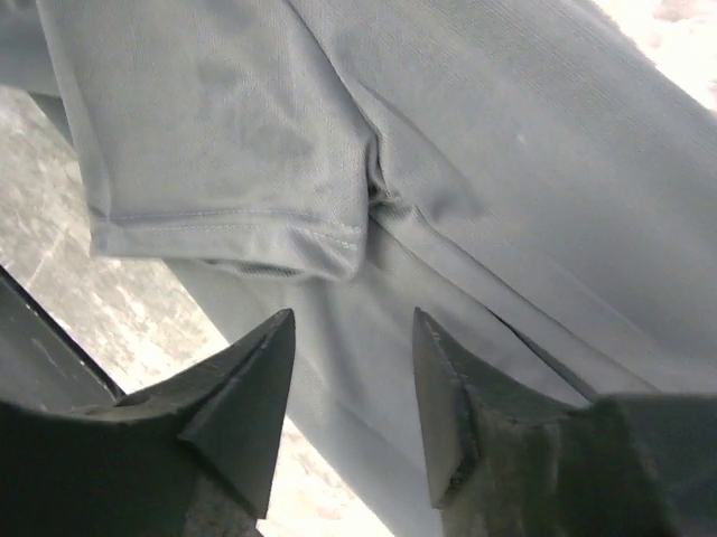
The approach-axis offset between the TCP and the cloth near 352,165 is 7 cm.
